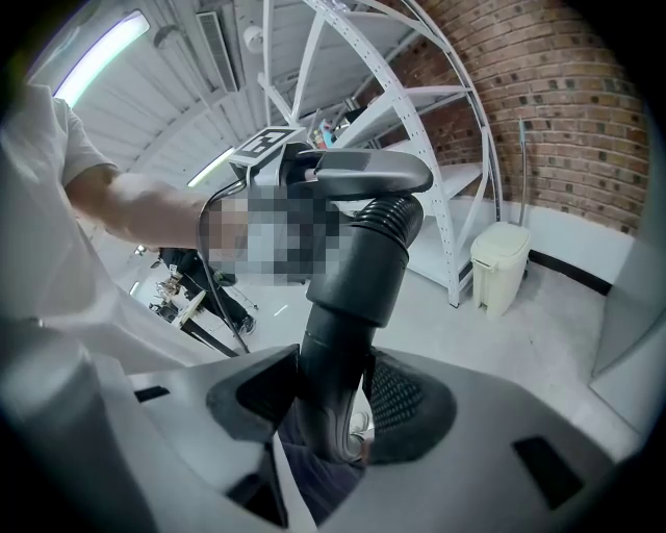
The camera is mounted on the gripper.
Q: the depth at the point at (226,175) in metres?
A: 3.92
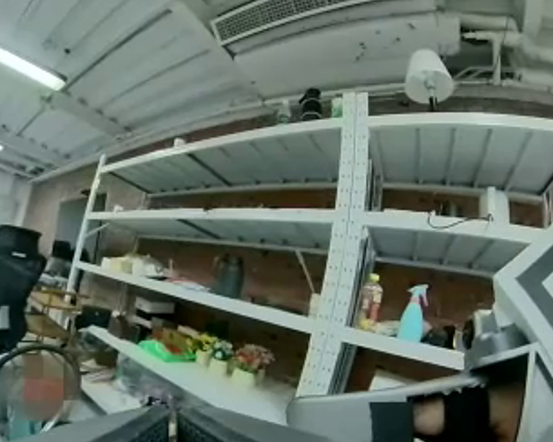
Q: the depth at the point at (191,357) in metres?
A: 1.39
